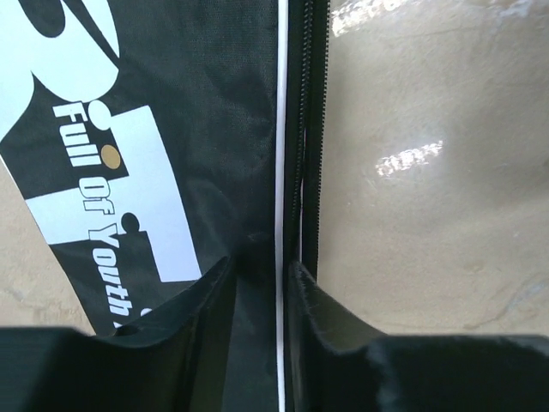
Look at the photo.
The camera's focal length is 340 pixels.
Okay, the surface at <58, 159> versus the surface at <230, 132>: which one's closer to the camera? Answer: the surface at <230, 132>
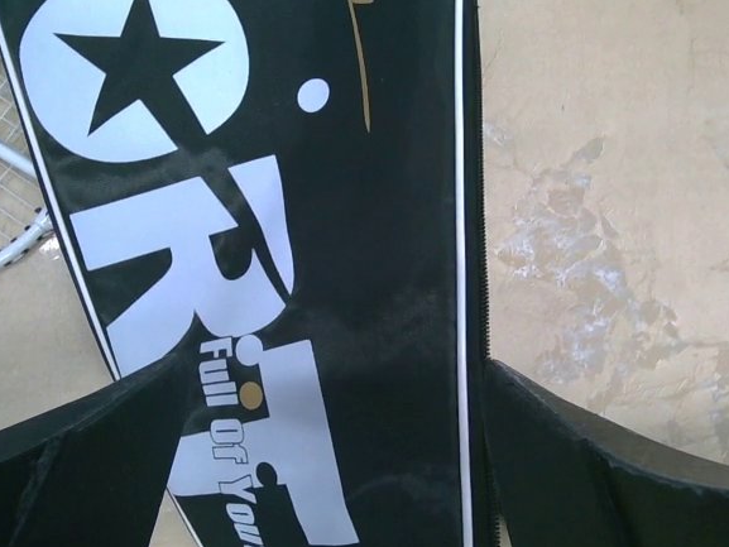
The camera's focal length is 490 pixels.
Okay, the surface at <642, 139> versus the surface at <254, 254>: which one's closer to the camera? Answer: the surface at <254, 254>
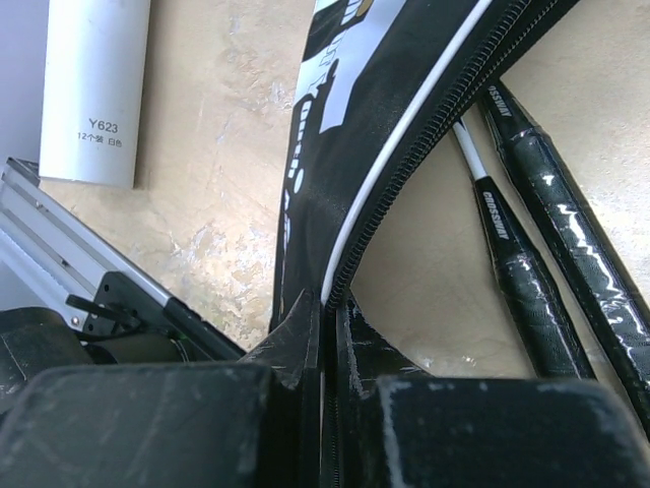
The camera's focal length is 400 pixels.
Okay, the surface at <364, 135> versus the surface at <247, 223>: which one's closer to the camera? Answer: the surface at <364, 135>
